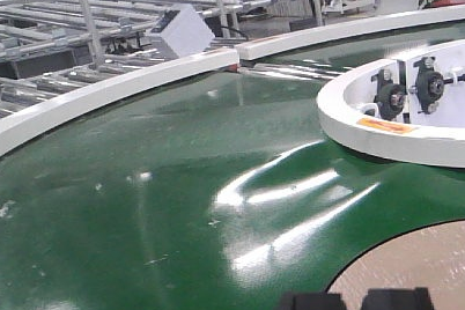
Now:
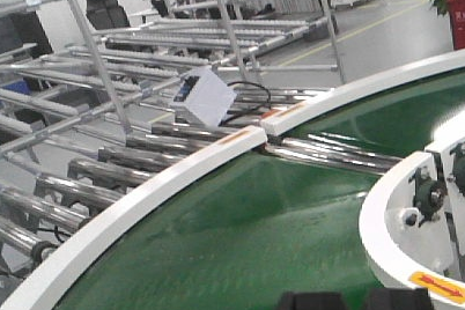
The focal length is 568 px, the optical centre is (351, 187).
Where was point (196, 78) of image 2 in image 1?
[176, 11]
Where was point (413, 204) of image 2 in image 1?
[373, 101]
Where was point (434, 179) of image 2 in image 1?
[396, 83]
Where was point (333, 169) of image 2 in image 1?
[301, 81]
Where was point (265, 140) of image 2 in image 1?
[237, 62]
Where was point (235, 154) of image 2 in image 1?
[205, 69]
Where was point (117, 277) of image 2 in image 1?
[71, 140]
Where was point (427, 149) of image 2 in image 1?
[392, 58]
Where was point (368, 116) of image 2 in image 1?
[341, 50]
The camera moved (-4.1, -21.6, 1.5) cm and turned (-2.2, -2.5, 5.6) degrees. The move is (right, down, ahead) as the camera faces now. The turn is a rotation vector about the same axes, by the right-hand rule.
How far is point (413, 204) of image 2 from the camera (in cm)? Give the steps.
In image 1: (373, 101)
Lens distortion: small
Corrected for the turn = (373, 101) rotated by (2.2, 2.5, -5.6) degrees = (388, 75)
Disparity in y = 75 - 204 = -129 px
Pixels from centre = 75 - 187 = -112 px
Depth = (focal length * move down - pixels from centre * move ahead) / disparity = (568 * (-21.6) - (-112) * 1.5) / (-129) = (-12268.8 - (-168)) / (-129) = -12100.8 / (-129) = 93.8 cm
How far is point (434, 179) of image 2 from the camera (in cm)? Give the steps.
In image 1: (396, 83)
Lens distortion: small
Corrected for the turn = (396, 83) rotated by (2.2, 2.5, -5.6) degrees = (410, 55)
Disparity in y = 55 - 179 = -124 px
Pixels from centre = 55 - 187 = -132 px
Depth = (focal length * move down - pixels from centre * move ahead) / disparity = (568 * (-21.6) - (-132) * 1.5) / (-124) = (-12268.8 - (-198)) / (-124) = -12070.8 / (-124) = 97.3 cm
